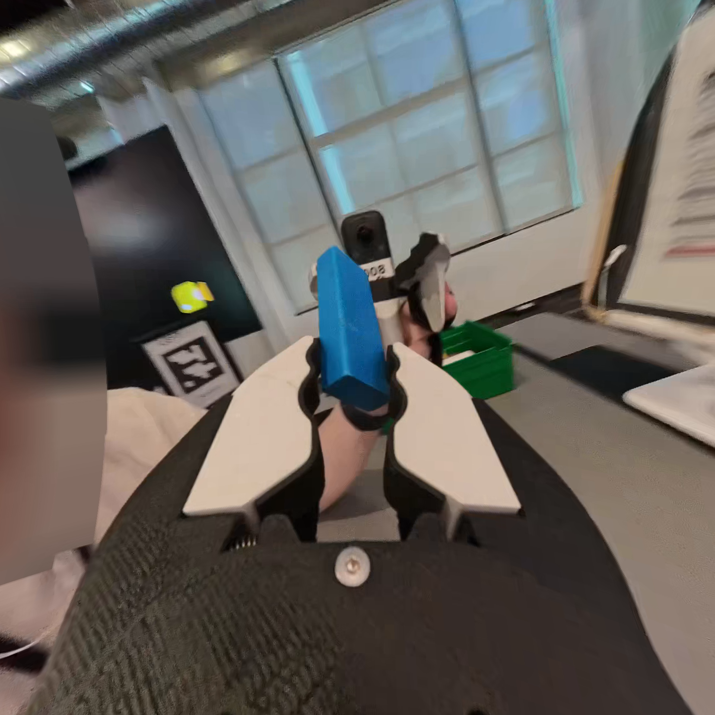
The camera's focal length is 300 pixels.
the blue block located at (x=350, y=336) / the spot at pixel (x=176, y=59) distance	3.50 meters.
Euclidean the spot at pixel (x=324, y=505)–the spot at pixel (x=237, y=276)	1.35 meters.
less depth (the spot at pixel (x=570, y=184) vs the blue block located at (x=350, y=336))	The blue block located at (x=350, y=336).
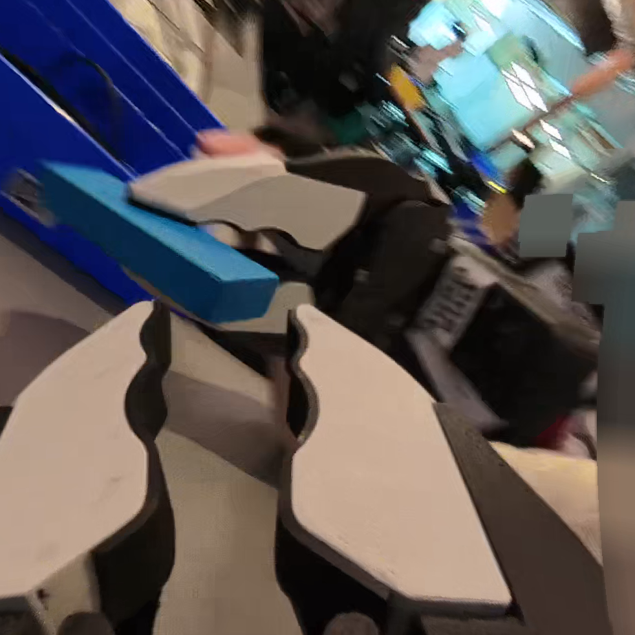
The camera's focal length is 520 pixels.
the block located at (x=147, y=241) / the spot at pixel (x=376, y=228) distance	0.11 meters.
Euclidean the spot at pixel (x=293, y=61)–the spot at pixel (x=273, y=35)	0.12 meters.
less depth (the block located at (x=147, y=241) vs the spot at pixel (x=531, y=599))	The spot at pixel (x=531, y=599).
